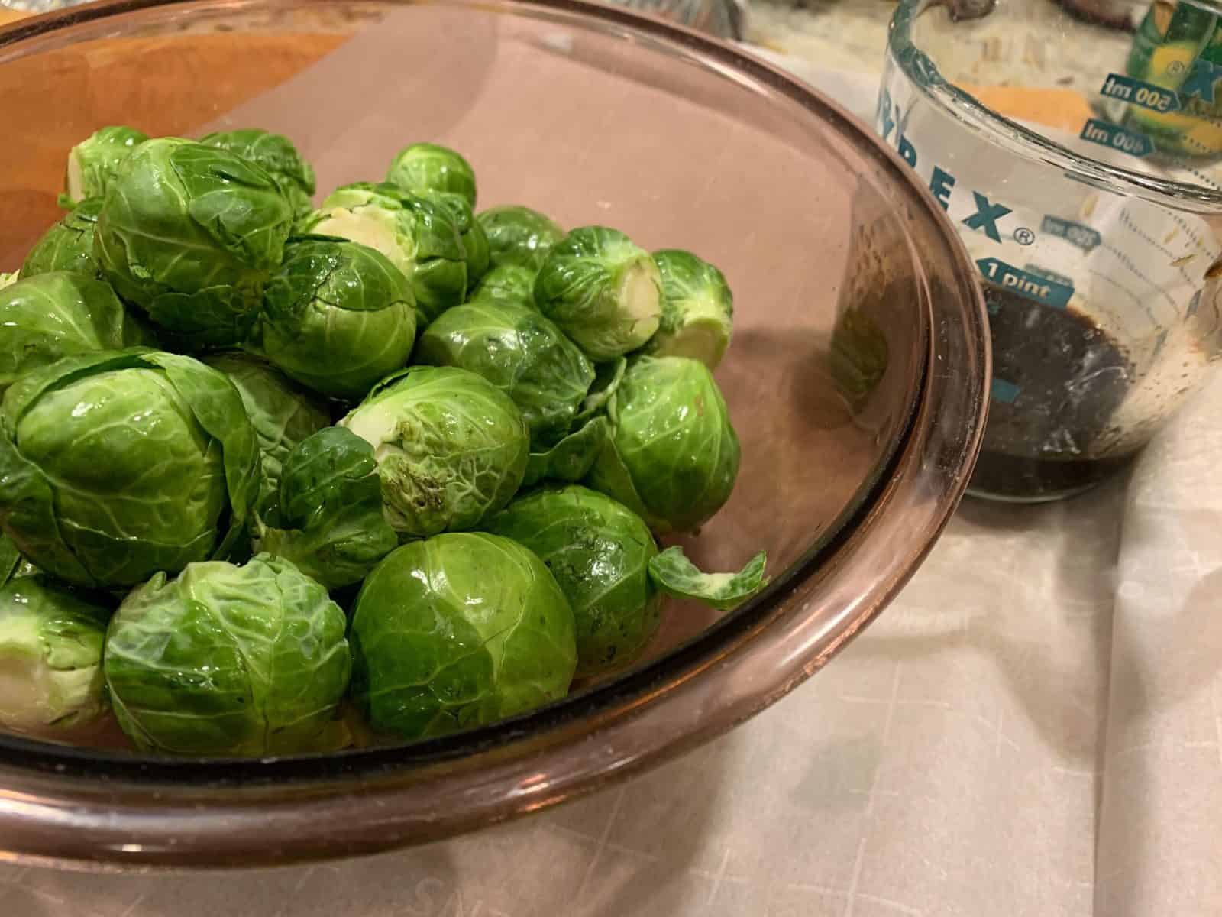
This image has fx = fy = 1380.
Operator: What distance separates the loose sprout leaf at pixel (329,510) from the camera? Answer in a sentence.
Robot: The range from the camera to the loose sprout leaf at pixel (329,510) is 9.7 in.
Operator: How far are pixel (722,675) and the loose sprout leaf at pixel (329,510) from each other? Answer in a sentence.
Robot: The straight-line distance between pixel (722,675) and the loose sprout leaf at pixel (329,510) is 3.1 in.
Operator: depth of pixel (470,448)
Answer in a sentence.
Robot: Pixel (470,448) lies at roughly 10.1 in from the camera.
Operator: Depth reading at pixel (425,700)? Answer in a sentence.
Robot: The depth at pixel (425,700) is 9.3 in.
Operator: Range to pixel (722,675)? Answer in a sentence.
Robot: Pixel (722,675) appears at a camera distance of 8.5 in.
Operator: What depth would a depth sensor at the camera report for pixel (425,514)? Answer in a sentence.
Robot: In camera coordinates, pixel (425,514) has a depth of 10.2 in.
